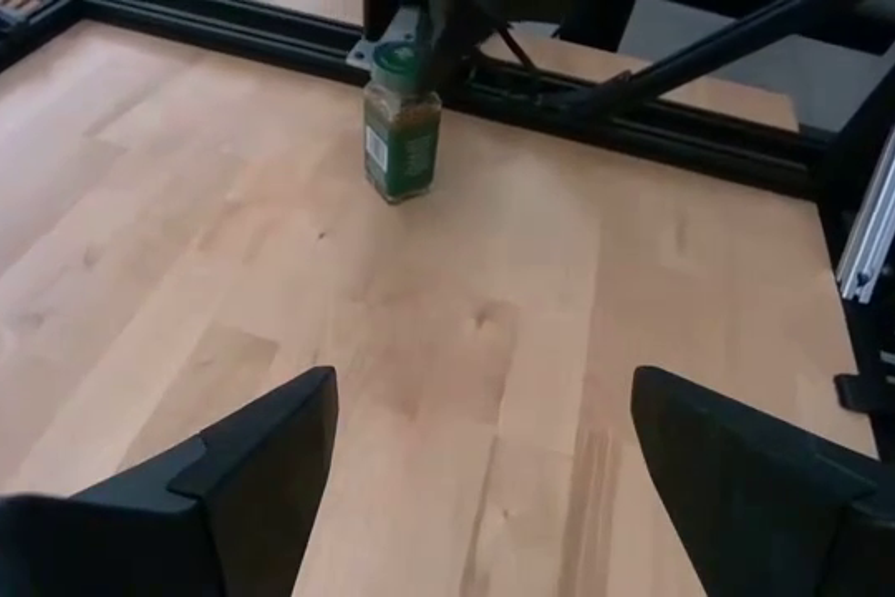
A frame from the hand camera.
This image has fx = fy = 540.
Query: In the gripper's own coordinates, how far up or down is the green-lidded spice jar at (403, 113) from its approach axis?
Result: Move the gripper 0.053 m up.
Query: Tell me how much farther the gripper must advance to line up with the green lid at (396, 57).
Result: I'd say 0.286 m.
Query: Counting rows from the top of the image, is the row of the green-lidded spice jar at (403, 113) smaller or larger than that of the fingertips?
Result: The row number is smaller for the green-lidded spice jar at (403, 113).
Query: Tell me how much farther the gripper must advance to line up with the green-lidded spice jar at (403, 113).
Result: I'd say 0.284 m.
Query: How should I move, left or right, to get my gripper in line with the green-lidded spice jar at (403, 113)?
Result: Left!
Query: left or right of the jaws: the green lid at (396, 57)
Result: The green lid at (396, 57)? left.
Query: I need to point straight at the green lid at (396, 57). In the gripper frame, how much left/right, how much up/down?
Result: Move the gripper 0.034 m left and 0.088 m up.
